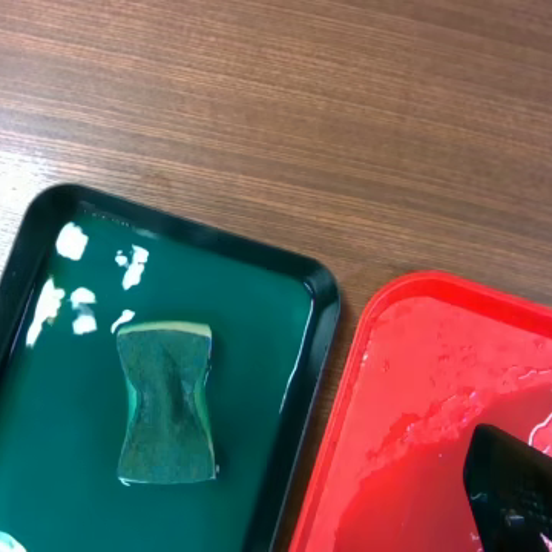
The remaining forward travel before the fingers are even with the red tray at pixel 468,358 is 0.192m.
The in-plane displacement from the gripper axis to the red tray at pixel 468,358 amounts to 0.160m to the right and 0.114m down.
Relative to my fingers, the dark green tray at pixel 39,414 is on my left.
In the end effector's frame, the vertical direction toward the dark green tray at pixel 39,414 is down.
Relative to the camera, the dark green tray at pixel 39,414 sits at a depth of 0.304m.
